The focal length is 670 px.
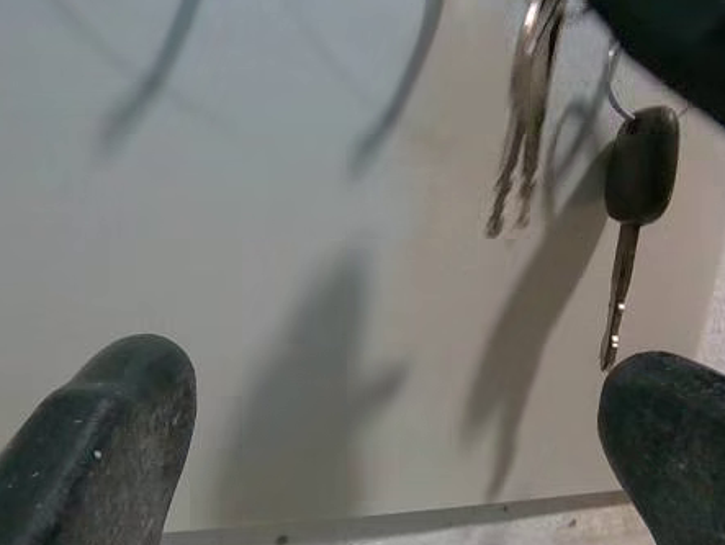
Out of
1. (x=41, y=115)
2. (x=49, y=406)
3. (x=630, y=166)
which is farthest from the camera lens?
(x=630, y=166)

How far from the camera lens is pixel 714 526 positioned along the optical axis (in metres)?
0.074

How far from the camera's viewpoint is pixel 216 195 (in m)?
0.161

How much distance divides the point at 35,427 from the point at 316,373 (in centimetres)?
12.0

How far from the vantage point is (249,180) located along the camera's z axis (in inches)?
6.41

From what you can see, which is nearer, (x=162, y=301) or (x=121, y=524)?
(x=121, y=524)

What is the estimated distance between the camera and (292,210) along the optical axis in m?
0.169

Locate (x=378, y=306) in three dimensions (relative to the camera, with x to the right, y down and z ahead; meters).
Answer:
(0.004, 0.010, 0.185)

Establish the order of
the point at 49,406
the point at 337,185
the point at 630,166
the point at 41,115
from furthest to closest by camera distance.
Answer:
the point at 630,166 > the point at 337,185 > the point at 41,115 > the point at 49,406

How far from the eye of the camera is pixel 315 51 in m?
0.162

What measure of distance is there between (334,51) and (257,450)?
10.7 cm

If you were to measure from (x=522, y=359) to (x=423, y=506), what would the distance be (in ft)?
0.188

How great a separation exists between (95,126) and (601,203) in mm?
146

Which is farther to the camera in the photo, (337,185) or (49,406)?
(337,185)

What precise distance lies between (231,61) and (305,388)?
86 millimetres

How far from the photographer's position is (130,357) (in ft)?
0.278

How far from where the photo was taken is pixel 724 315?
0.247 meters

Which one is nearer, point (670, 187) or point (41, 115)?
point (41, 115)

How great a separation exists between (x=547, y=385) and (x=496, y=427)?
0.071 ft

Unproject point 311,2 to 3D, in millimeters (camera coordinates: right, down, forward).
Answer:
(-12, -62, 159)

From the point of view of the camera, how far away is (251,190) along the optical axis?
164 mm

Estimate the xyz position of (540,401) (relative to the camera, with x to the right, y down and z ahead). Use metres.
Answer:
(0.058, 0.042, 0.217)

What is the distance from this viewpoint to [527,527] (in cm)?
23.2
